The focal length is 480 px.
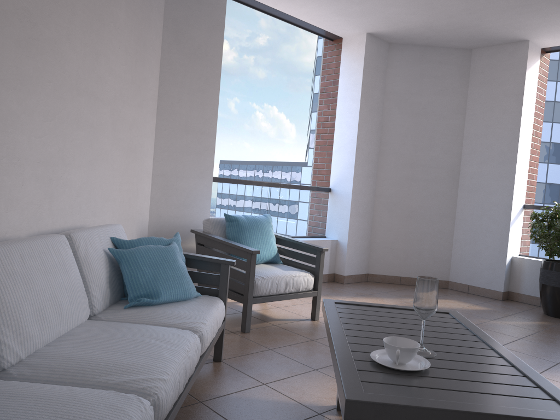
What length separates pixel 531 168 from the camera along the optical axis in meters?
5.68

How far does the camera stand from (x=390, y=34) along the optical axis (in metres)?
5.53

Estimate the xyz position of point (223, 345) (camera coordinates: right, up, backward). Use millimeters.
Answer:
(-333, -797, -2854)

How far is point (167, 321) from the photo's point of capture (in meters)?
2.19

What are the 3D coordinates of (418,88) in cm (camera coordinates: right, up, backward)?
(167, 146, -584)

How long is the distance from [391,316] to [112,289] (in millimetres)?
1364

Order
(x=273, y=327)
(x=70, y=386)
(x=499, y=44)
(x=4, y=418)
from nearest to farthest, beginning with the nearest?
(x=4, y=418)
(x=70, y=386)
(x=273, y=327)
(x=499, y=44)

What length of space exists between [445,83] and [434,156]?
34.9 inches

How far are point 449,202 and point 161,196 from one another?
11.8 feet

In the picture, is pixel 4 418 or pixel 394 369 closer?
pixel 4 418

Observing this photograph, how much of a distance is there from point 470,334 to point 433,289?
52 centimetres

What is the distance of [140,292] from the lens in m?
2.34

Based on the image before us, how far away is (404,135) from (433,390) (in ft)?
15.6

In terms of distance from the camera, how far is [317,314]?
3.93 metres

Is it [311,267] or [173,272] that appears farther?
[311,267]

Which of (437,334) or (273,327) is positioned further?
(273,327)

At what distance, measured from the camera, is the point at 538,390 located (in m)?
1.54

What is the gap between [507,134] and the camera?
547cm

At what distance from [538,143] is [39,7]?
5514 mm

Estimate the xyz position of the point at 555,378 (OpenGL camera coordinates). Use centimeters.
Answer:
(172, -106, -304)

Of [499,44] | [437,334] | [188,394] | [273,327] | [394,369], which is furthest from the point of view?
[499,44]

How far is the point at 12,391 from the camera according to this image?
4.41 feet

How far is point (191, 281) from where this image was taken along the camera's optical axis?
8.51ft
